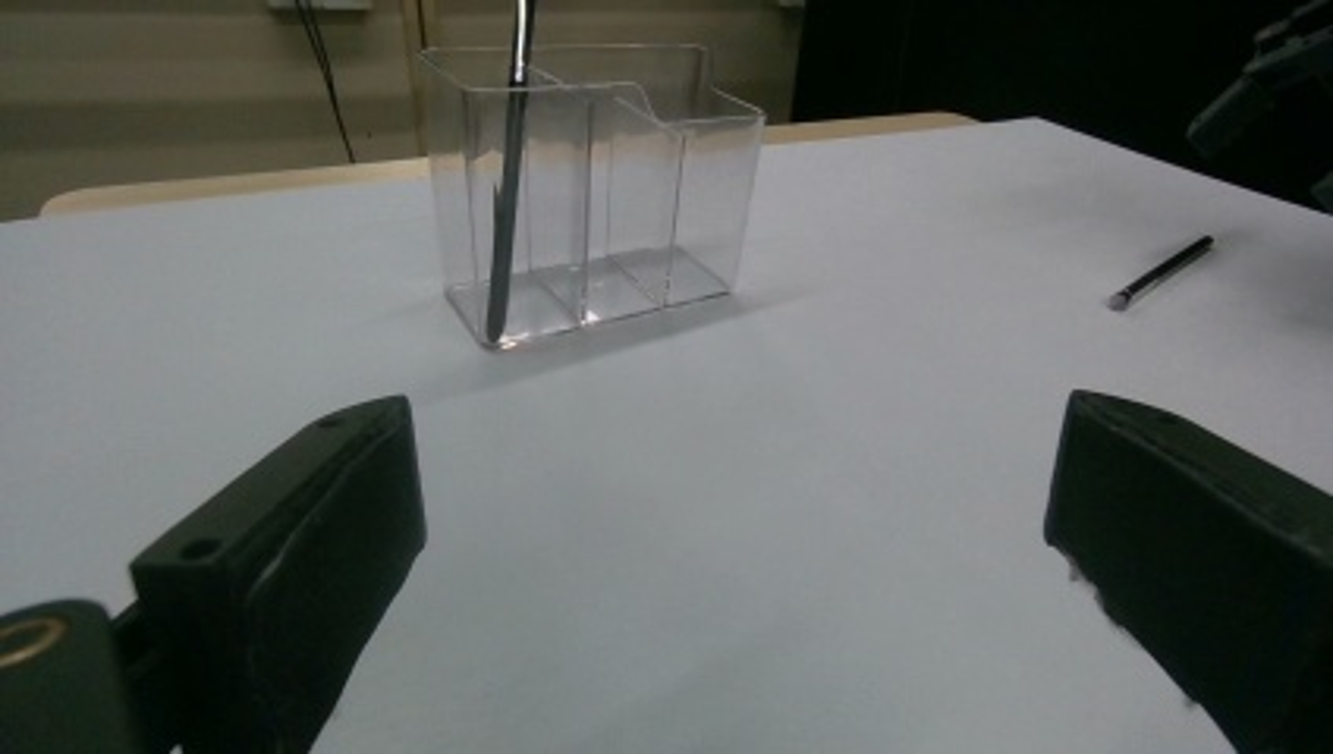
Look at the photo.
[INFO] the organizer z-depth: 10 inches
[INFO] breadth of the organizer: 5 inches
